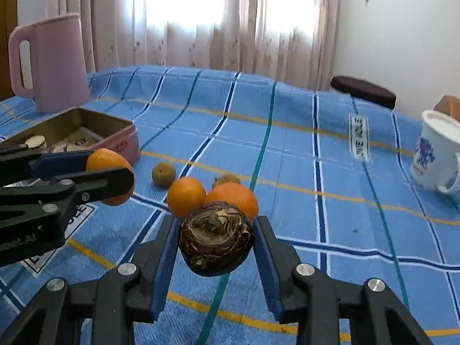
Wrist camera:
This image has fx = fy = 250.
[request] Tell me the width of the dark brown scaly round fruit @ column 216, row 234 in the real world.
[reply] 3.6 centimeters
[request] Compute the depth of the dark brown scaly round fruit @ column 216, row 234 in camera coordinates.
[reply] 10.9 centimeters
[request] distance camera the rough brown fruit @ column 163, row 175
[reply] 24.6 centimeters
